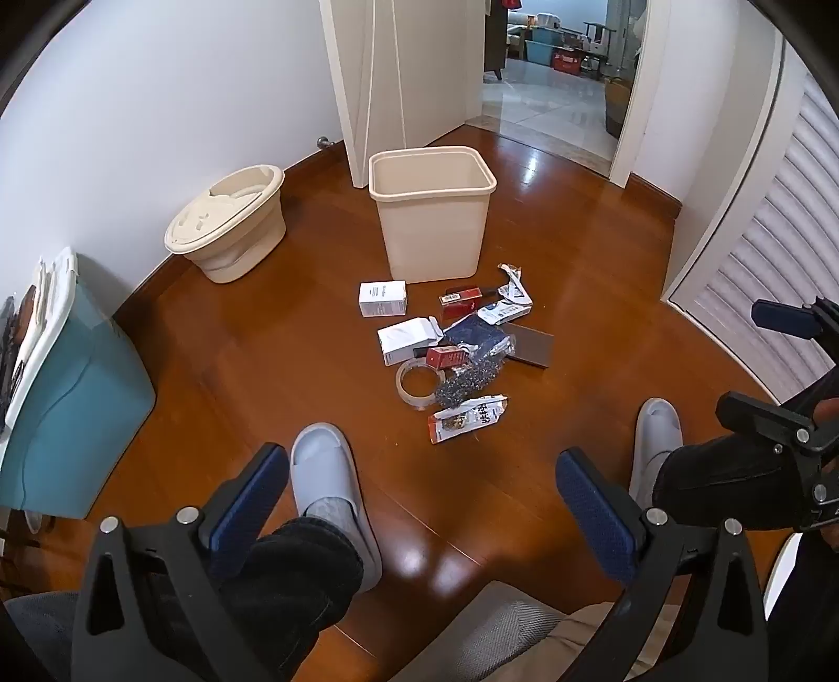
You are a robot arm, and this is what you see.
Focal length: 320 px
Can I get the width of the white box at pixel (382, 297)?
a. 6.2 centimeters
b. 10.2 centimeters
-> b
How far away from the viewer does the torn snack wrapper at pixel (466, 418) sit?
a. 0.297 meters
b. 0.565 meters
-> b
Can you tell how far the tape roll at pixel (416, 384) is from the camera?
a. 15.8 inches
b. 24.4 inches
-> b
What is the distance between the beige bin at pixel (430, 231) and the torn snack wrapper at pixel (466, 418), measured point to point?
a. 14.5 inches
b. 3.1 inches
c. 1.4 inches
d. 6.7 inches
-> a
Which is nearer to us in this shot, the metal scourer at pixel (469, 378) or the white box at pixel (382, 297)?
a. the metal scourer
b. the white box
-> a
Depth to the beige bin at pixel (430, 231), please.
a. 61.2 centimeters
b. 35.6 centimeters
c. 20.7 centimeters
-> a
